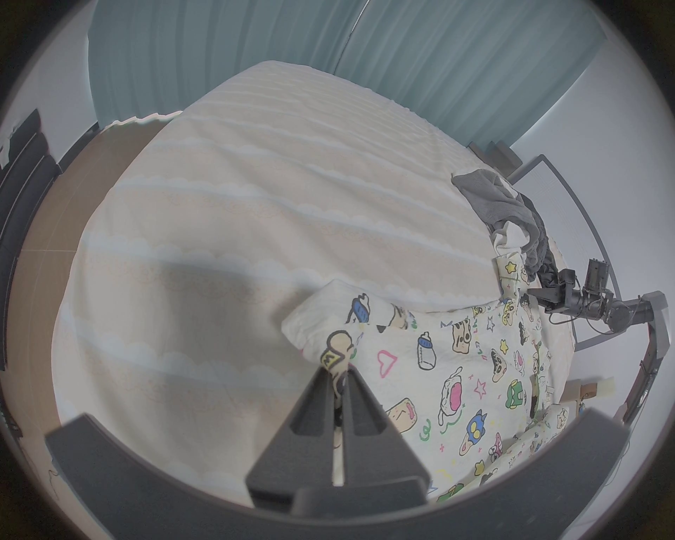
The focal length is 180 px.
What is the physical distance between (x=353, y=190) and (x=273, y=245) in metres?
0.128

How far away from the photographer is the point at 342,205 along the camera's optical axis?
197 millimetres

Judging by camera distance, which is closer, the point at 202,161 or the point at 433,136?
the point at 202,161

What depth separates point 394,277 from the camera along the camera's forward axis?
0.180 metres

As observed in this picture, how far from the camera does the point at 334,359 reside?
2.67 inches

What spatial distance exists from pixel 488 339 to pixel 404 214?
0.208m

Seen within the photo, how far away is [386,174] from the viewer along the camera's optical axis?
0.874 ft

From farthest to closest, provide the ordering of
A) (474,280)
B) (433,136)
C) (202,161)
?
(433,136) → (474,280) → (202,161)

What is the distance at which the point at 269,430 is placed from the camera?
0.297 feet

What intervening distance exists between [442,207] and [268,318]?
330 millimetres

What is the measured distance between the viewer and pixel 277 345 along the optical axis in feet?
0.384

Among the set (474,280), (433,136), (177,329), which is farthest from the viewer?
(433,136)

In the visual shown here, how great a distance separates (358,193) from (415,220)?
0.090 m

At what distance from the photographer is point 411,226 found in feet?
0.752

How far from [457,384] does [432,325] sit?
73 mm

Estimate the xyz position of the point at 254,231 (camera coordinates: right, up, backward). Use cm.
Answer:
(-7.1, 3.3, -14.6)

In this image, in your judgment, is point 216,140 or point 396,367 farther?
point 216,140

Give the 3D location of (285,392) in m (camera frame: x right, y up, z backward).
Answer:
(-0.034, -0.082, -0.105)

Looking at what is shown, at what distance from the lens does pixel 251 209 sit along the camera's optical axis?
0.153m

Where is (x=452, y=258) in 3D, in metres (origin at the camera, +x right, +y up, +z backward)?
(0.169, 0.018, -0.239)

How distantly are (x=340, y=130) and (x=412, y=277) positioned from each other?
11.53 inches

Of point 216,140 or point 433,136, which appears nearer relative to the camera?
point 216,140

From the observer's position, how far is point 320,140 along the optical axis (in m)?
0.246
